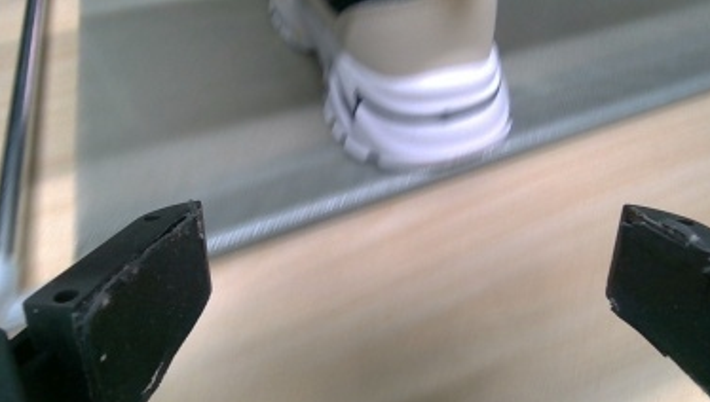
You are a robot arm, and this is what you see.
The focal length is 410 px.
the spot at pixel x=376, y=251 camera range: 17 cm
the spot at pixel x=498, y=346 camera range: 15 cm
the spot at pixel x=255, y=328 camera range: 15 cm
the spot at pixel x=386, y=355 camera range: 15 cm
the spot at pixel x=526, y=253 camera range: 17 cm
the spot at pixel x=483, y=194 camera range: 18 cm
